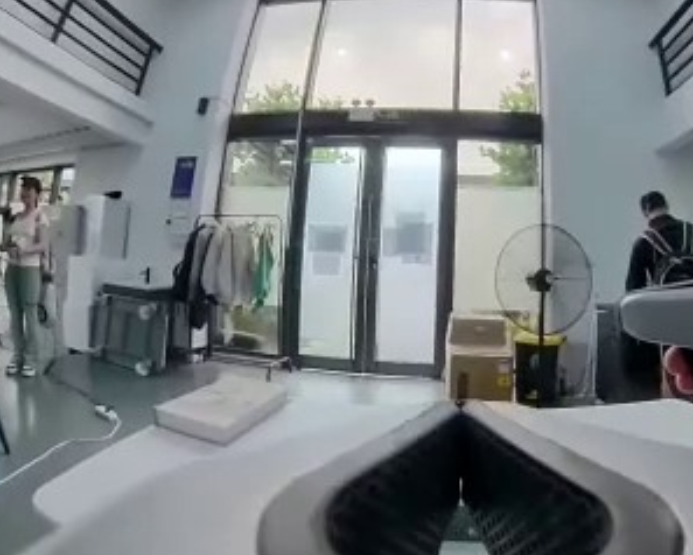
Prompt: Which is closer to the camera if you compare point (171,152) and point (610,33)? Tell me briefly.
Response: It's point (610,33).

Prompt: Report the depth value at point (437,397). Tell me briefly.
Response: I'd say 3.05m.

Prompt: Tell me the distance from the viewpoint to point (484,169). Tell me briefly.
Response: Estimated at 3.35m.

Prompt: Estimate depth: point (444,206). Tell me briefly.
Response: About 3.45m.

